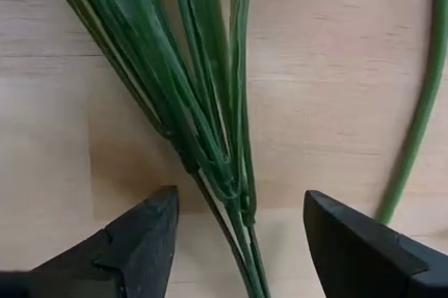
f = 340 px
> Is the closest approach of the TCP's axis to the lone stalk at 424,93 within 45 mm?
nope
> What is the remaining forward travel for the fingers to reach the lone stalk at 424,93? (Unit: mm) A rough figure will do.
21
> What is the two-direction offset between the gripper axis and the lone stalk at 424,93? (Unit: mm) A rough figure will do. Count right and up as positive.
(64, 33)
